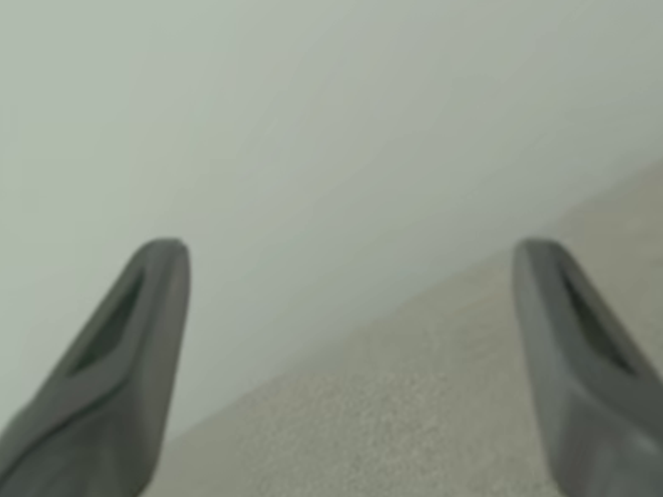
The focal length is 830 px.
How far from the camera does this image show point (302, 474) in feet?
1.341

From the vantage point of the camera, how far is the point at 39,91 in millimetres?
655

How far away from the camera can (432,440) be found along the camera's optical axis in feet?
1.179

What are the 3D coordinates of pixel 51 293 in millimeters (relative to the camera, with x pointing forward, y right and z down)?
(751, -258, 41)

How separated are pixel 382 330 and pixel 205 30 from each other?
280mm

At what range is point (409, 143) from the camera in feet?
2.090

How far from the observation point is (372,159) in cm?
64.8

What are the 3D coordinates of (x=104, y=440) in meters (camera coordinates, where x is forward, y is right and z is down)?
(0.080, -0.022, 0.019)

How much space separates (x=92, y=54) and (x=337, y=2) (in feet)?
0.651

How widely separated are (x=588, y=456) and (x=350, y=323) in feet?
2.116

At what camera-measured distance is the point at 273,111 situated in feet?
2.094

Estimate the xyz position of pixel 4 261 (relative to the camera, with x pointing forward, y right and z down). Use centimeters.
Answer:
(73.9, -29.7, 1.1)

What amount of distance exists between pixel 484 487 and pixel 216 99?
414 millimetres

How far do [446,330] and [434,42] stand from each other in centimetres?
25.6

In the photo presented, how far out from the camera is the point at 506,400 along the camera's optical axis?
34.7 cm

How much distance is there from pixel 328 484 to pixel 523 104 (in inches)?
13.71

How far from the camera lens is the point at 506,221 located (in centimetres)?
65.7

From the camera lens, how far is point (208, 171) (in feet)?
2.198
